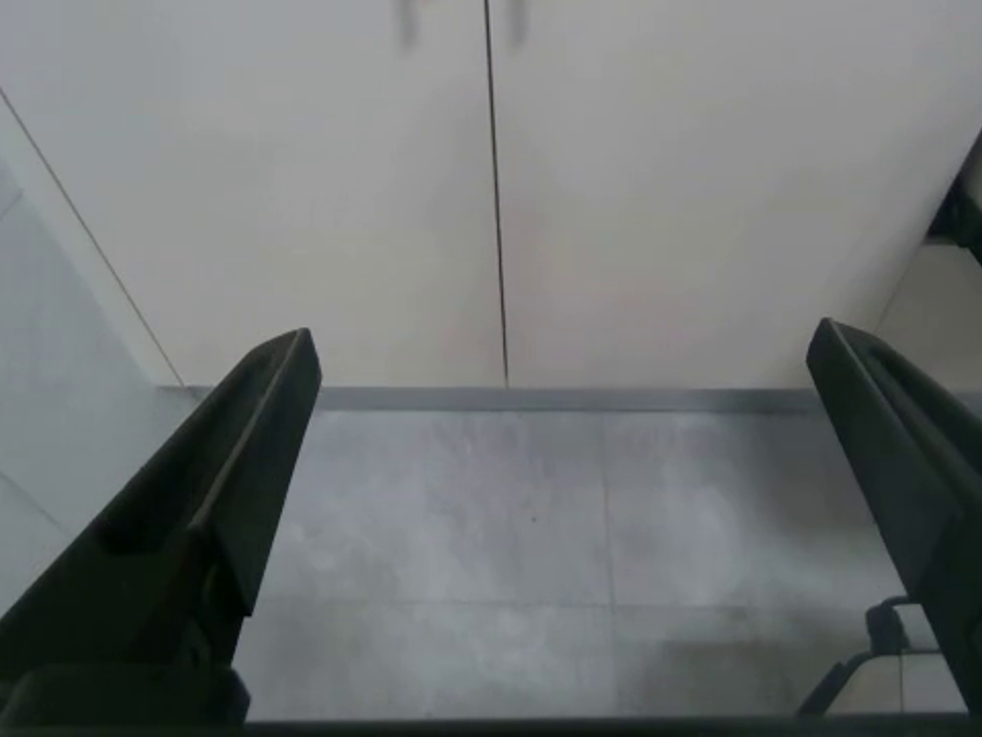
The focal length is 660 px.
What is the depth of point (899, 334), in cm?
72.0
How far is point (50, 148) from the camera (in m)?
0.561
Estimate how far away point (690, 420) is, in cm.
90.8
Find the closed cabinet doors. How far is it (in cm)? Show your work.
Position in the image: (477, 185)
Opposite edges: (48, 193), (494, 193)
Apparent size = 494 − 48 = 446 px
Real size ≈ 41.4 cm
Depth = focal length × real size / apparent size = 660 × 41.4 / 446 = 61.3 cm
